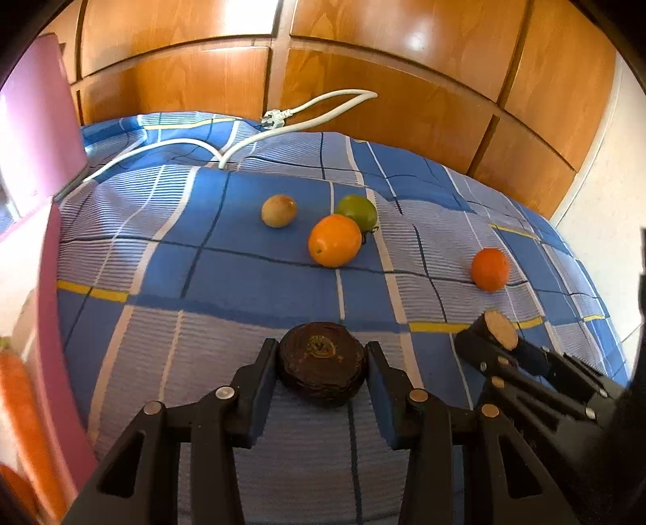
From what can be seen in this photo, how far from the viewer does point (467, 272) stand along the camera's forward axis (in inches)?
7.77

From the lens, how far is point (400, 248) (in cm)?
19.8

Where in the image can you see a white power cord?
[258, 137]

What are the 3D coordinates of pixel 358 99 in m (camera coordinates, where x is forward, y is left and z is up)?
(0.172, -0.033, 0.159)

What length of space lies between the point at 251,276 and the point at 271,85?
12.39 inches

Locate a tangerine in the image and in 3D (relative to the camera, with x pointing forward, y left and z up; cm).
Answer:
(489, 269), at (17.3, -14.3, 1.0)

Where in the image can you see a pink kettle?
[36,121]

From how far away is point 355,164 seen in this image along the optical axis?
286 mm

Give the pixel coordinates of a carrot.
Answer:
(24,408)

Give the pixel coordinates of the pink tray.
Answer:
(48, 323)

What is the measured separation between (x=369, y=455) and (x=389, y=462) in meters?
0.01

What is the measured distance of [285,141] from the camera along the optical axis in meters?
0.28

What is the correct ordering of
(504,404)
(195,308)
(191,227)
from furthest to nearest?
(191,227) > (195,308) > (504,404)

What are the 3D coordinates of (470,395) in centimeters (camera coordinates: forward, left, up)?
(12.2, -9.4, -7.1)

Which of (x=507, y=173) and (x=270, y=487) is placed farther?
(x=507, y=173)

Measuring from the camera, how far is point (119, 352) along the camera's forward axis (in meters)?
0.10

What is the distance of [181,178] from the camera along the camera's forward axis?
19.2 cm

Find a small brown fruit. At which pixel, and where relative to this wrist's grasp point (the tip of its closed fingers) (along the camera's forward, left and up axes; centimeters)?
(278, 210), offset (4.6, 3.0, 8.7)

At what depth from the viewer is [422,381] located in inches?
4.95

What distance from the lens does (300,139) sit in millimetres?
286

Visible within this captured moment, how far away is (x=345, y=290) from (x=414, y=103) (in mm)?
346

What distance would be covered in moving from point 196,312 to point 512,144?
22.79 inches

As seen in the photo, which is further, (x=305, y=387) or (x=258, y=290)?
(x=258, y=290)
